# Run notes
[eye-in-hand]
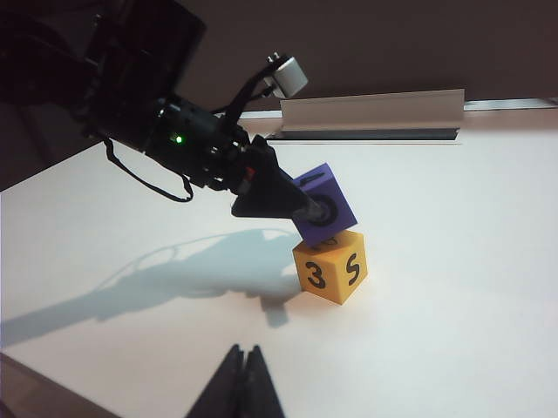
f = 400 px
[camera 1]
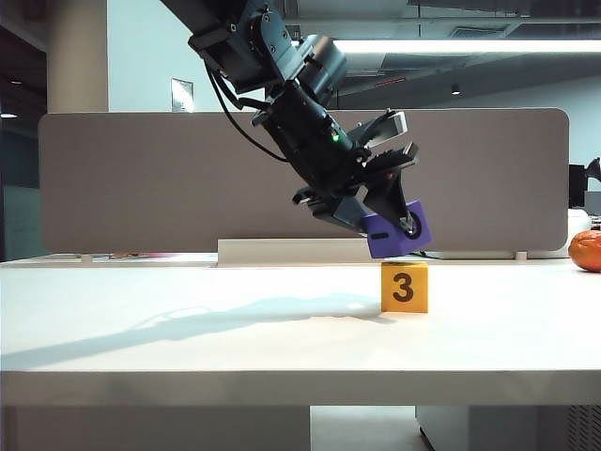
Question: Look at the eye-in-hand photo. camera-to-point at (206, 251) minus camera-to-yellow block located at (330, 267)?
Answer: Roughly 5.8 in.

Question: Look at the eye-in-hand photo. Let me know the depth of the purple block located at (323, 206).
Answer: Roughly 13.7 in.

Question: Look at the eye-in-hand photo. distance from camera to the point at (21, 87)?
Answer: Roughly 10.3 in.

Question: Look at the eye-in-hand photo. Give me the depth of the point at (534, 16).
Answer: Roughly 23.8 in.

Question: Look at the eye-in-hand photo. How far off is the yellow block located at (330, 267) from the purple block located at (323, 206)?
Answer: Roughly 2.2 in.

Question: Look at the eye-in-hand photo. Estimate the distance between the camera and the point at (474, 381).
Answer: Roughly 11.2 in.

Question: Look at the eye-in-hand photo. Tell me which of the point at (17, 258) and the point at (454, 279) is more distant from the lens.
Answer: The point at (17, 258).

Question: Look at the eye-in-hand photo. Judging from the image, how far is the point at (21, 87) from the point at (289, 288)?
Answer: Roughly 11.1 in.

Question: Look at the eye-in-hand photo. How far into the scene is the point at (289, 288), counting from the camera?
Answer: Roughly 16.1 in.

